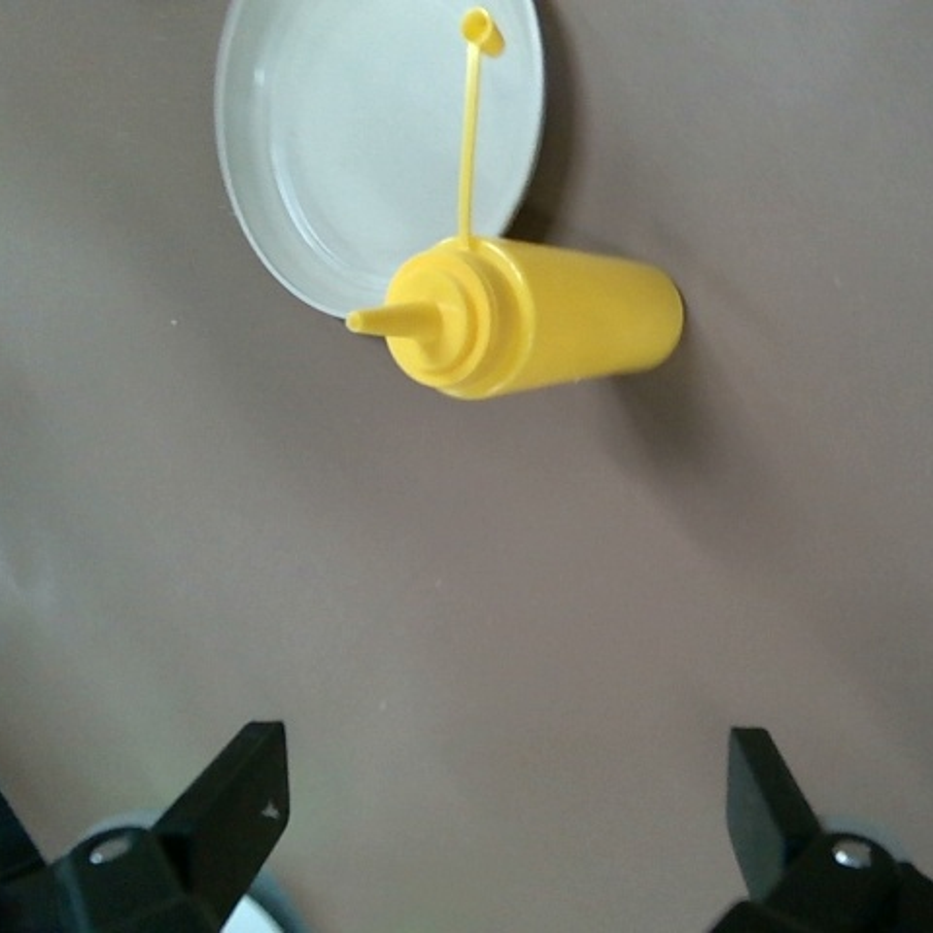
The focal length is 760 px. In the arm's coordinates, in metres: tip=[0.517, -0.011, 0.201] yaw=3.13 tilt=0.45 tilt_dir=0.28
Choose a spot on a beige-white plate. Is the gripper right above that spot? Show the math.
Beige-white plate: at (356, 137)
Spot straight below the gripper: (719, 506)
Gap right in the picture ≈ -0.186 m
Gap up in the picture ≈ 0.170 m
Picture right, in the arm's axes = (cos(yaw), sin(yaw)) = (cos(3.13), sin(3.13)) = (-1.000, 0.012)
Picture up, in the arm's axes = (-sin(yaw), cos(yaw)) = (-0.012, -1.000)
Move = gap right × picture right + gap up × picture up = -0.186 × (-1.000, 0.012) + 0.170 × (-0.012, -1.000) = (0.184, -0.172) m
New position = tip + move = (0.517, -0.011) + (0.184, -0.172) = (0.701, -0.183) m
Length of the move = √(0.184² + (-0.172)²) = 0.252 m
Lined up (within 0.02 m)? 0.252 ≥ 0.02, so no
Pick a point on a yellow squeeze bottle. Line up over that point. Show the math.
Yellow squeeze bottle: at (533, 321)
Spot straight below the gripper: (719, 506)
Gap right in the picture ≈ -0.030 m
Gap up in the picture ≈ 0.087 m
Picture right, in the arm's axes = (cos(yaw), sin(yaw)) = (cos(3.13), sin(3.13)) = (-1.000, 0.012)
Picture up, in the arm's axes = (-sin(yaw), cos(yaw)) = (-0.012, -1.000)
Move = gap right × picture right + gap up × picture up = -0.030 × (-1.000, 0.012) + 0.087 × (-0.012, -1.000) = (0.029, -0.087) m
New position = tip + move = (0.517, -0.011) + (0.029, -0.087) = (0.546, -0.098) m
Length of the move = √(0.029² + (-0.087)²) = 0.092 m
Lined up before the move (within 0.02 m)? 0.092 ≥ 0.02, so no
